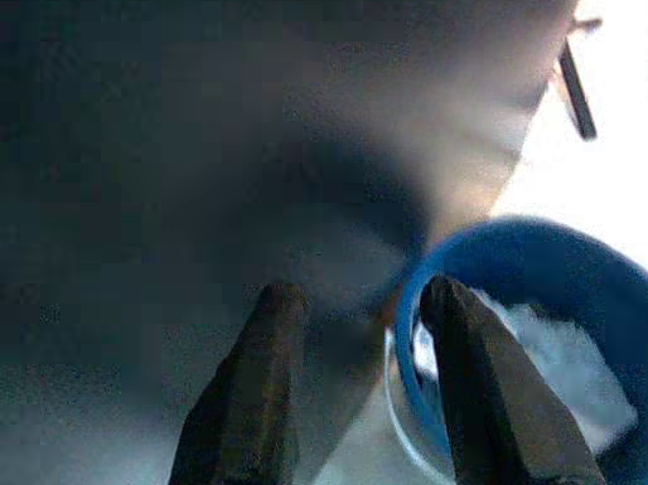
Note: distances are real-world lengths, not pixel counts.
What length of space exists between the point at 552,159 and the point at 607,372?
0.410 meters

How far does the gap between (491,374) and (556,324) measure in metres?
0.623

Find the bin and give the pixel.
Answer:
(627, 336)

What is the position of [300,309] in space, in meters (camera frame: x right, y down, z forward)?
(-0.005, 0.013, 0.100)

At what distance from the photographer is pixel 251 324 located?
0.091m

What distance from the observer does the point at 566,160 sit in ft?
2.860

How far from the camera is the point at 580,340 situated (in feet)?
2.023

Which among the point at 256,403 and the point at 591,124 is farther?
the point at 591,124

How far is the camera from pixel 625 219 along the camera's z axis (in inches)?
31.90

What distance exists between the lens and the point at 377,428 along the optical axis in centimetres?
68.0

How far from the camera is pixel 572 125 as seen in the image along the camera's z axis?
2.981 ft

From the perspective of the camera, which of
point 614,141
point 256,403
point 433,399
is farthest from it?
point 614,141

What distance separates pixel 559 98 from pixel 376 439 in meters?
0.695

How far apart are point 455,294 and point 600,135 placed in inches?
37.26

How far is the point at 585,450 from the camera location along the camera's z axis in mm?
67

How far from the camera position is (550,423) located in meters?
0.068

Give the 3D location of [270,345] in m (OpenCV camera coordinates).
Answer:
(-0.009, 0.016, 0.083)
